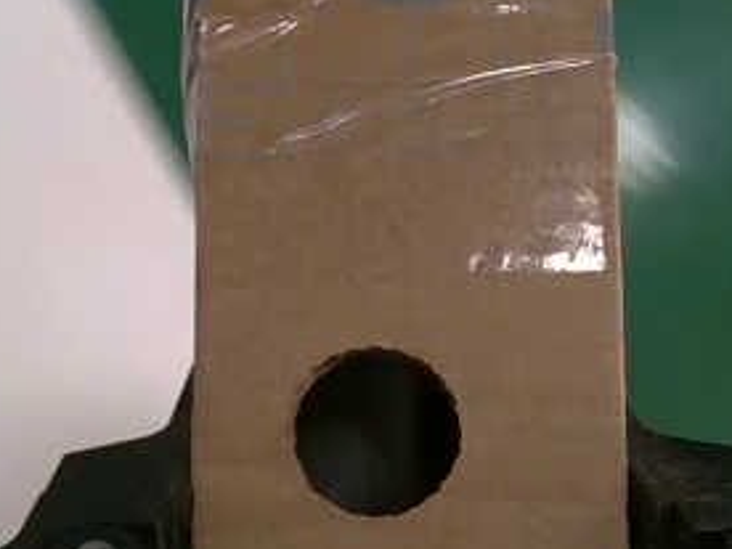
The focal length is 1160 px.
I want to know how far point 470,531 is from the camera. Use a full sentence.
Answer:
The estimated depth of point 470,531 from the camera is 13.6 centimetres.
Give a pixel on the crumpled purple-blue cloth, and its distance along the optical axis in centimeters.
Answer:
This image doesn't seem to have a crumpled purple-blue cloth in it.
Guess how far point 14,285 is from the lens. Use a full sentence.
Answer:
The distance from the camera to point 14,285 is 61.3 centimetres.
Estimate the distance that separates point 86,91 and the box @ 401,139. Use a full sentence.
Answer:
Point 86,91 and the box @ 401,139 sit about 55.6 centimetres from each other.
